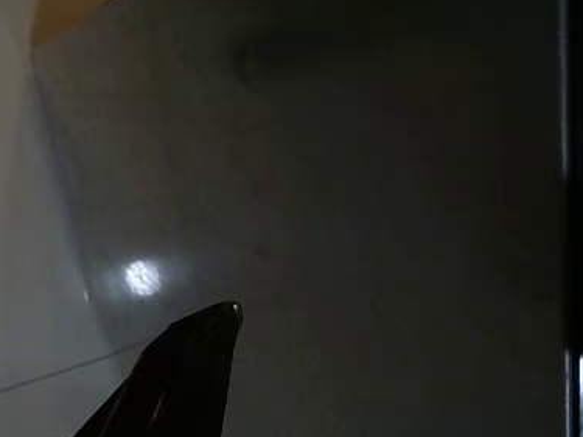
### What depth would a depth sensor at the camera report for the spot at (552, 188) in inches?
4.3 in

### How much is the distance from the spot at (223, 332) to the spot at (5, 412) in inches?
34.3 in

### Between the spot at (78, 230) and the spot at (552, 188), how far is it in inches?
28.8 in

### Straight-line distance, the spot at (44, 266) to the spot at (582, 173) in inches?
33.0 in

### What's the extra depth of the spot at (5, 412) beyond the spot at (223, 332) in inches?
30.0 in

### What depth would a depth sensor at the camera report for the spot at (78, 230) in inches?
30.6 in

